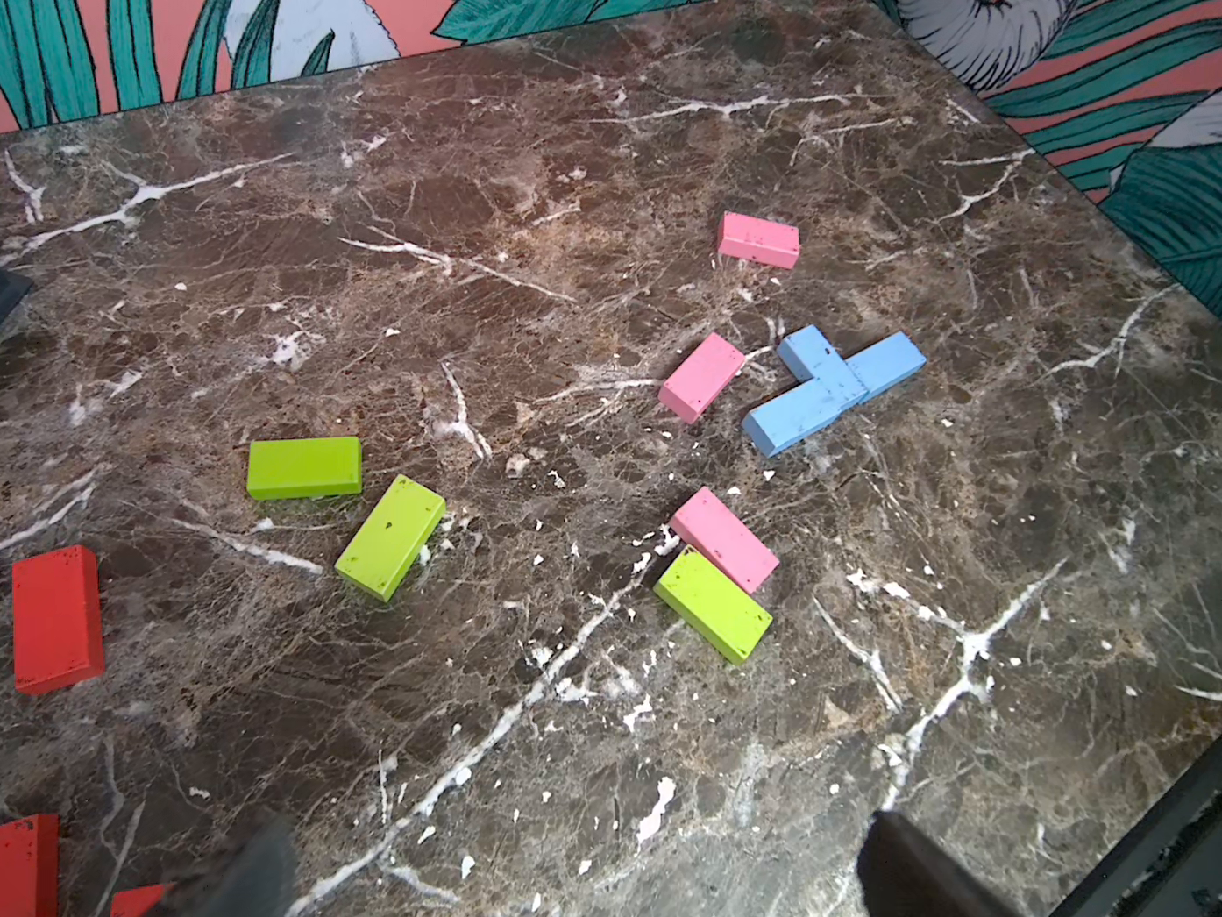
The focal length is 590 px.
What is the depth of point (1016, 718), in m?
0.338
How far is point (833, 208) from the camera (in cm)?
50.4
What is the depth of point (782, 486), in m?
0.381
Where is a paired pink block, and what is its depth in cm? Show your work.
Position in the image: (706, 523)
Opposite edges: (685, 504), (764, 581)
Size in the image = √((764 − 685)² + (581 − 504)²) = 110 px
Real size ≈ 6.1 cm
Distance from the camera = focal length × real size ÷ size in the image = 590 × 6.1 ÷ 110 = 32.7 cm
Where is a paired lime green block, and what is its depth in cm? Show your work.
Position in the image: (380, 553)
Opposite edges: (358, 587), (424, 487)
Size in the image = √((424 − 358)² + (587 − 487)²) = 120 px
Real size ≈ 6.1 cm
Distance from the camera = focal length × real size ÷ size in the image = 590 × 6.1 ÷ 120 = 30.0 cm
